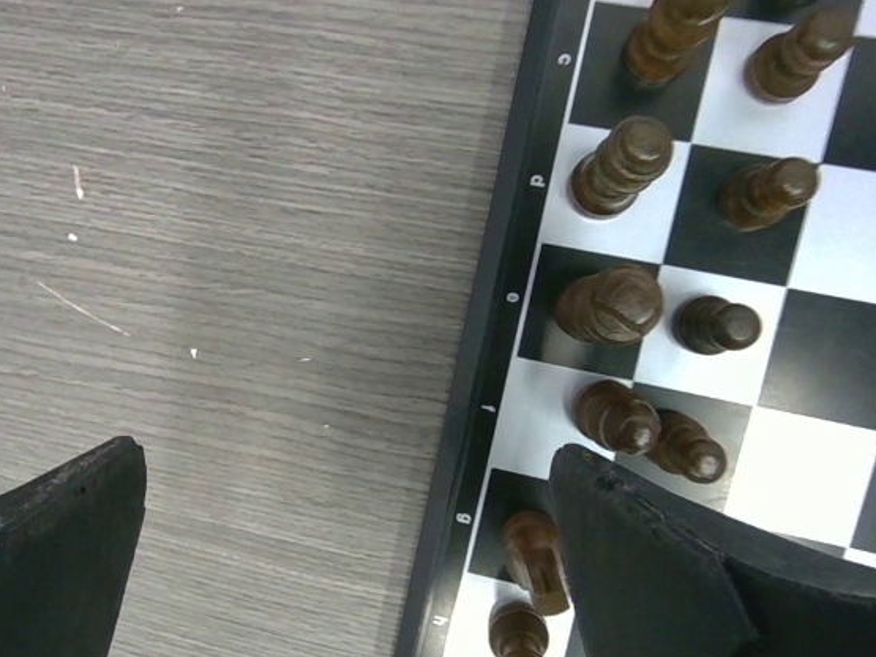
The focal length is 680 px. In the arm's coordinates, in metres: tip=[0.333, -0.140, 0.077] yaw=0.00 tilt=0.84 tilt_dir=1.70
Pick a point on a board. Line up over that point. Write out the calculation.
Board: pixel (861, 412)
Spot straight below the gripper: (375, 426)
Gap right in the picture: about 0.128 m
Gap up in the picture: about 0.008 m
Picture right, in the arm's axes = (cos(yaw), sin(yaw)) = (cos(0.00), sin(0.00)) = (1.000, 0.000)
Picture up, in the arm's axes = (-sin(yaw), cos(yaw)) = (0.000, 1.000)
Move = gap right * picture right + gap up * picture up = 0.128 * (1.000, 0.000) + 0.008 * (0.000, 1.000) = (0.128, 0.008) m
New position = tip + move = (0.333, -0.140) + (0.128, 0.008) = (0.461, -0.132) m
Length of the move = sqrt(0.128^2 + 0.008^2) = 0.128 m
Lined up before the move (within 0.02 m)? 0.128 >= 0.02, so no
